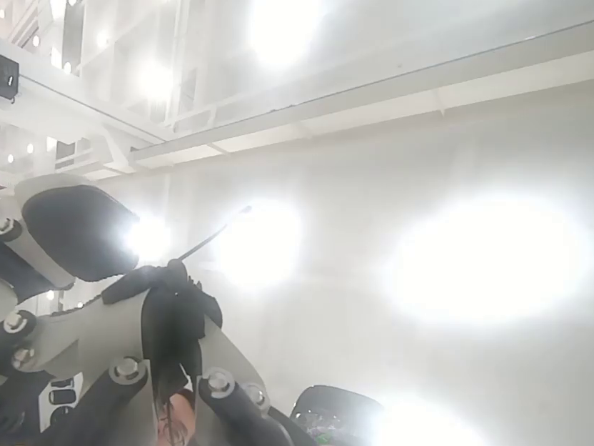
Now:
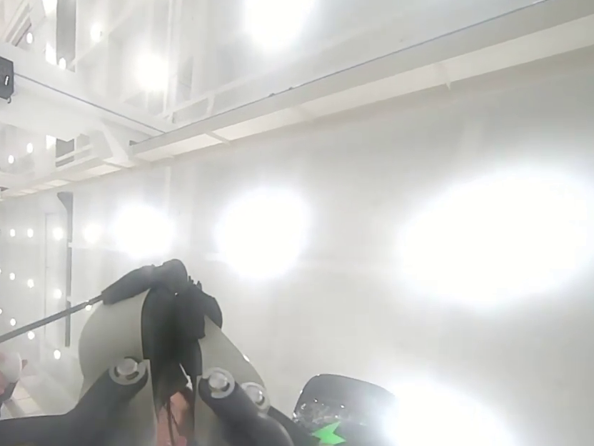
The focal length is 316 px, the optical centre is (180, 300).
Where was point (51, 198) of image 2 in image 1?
hidden
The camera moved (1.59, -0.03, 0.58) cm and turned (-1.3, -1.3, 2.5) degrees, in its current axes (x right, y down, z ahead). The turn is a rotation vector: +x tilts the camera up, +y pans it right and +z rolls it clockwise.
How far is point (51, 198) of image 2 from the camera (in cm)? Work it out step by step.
Same point in image 1: hidden, so can't triangulate
Depth by eye ≈ 596.6 cm
